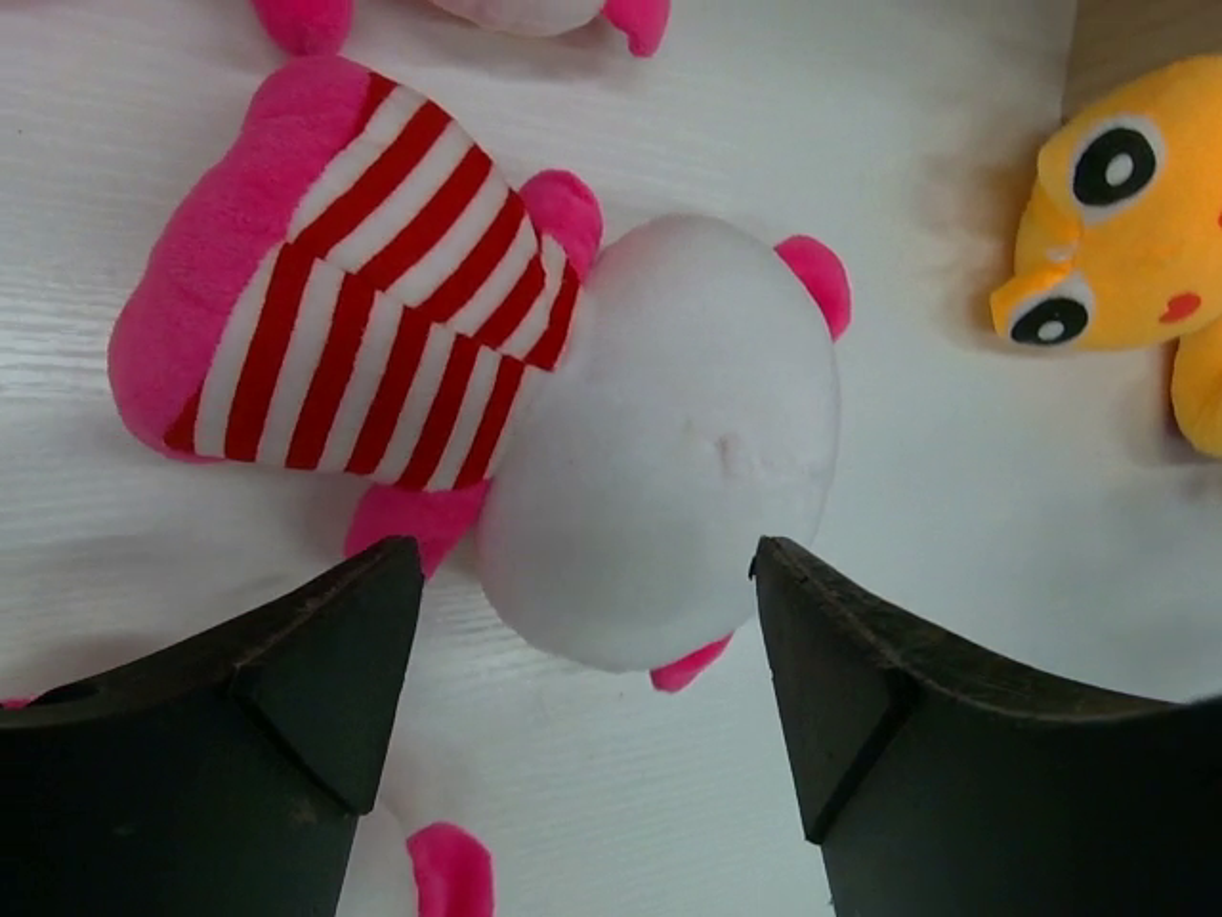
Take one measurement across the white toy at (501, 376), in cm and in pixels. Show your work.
Physical span ≈ 16.7 cm
Endpoints: (157, 244), (822, 499)
Apparent span = √((822 − 157)² + (499 − 244)²) = 712 px
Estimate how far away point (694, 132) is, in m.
0.26
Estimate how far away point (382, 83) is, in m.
0.16
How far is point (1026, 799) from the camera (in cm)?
5.5
